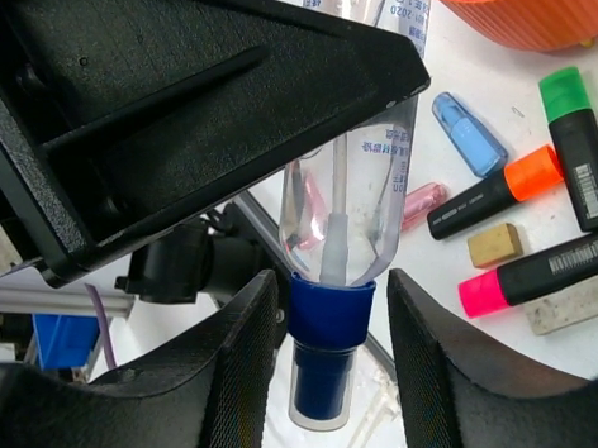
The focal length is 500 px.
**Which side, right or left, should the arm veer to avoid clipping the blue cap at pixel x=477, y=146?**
Left.

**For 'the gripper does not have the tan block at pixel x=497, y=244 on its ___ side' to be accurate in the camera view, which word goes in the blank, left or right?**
Left.

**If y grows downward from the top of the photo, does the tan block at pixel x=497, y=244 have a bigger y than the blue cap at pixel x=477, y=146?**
Yes.

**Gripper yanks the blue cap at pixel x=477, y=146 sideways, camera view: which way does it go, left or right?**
Left.

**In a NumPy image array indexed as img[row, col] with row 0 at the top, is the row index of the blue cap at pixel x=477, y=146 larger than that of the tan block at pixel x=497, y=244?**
No.

